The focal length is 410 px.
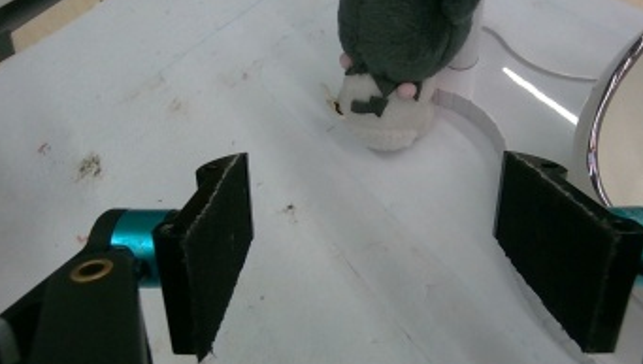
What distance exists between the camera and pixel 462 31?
175 mm

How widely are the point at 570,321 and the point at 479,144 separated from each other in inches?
6.27

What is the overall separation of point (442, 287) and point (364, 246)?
43 millimetres

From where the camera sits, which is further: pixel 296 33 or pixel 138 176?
pixel 296 33

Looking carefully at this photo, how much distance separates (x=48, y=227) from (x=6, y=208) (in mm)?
45

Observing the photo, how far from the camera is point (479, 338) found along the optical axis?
18.4 cm

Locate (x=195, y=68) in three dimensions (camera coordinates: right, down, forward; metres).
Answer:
(-0.096, -0.087, 0.312)

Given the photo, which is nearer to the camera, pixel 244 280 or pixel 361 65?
pixel 361 65

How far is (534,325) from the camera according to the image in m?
0.182

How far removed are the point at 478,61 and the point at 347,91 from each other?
0.290 ft

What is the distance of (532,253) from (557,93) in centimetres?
16.4

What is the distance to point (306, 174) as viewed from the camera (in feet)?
0.803

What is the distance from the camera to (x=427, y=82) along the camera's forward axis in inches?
8.03

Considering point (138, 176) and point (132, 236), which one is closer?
point (132, 236)

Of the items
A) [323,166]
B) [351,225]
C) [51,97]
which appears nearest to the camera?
[351,225]

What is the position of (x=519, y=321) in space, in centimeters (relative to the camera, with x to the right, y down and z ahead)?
(8.9, 6.3, 18.4)

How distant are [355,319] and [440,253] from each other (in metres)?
0.053

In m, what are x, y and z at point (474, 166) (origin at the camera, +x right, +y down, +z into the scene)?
(0.083, -0.008, 0.220)

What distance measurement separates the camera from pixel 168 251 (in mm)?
70

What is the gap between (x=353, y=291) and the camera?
207 mm

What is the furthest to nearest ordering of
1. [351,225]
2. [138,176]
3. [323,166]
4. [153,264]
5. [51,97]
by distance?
[51,97] → [138,176] → [323,166] → [351,225] → [153,264]

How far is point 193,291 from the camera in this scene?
0.071 metres

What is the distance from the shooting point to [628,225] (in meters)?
0.070
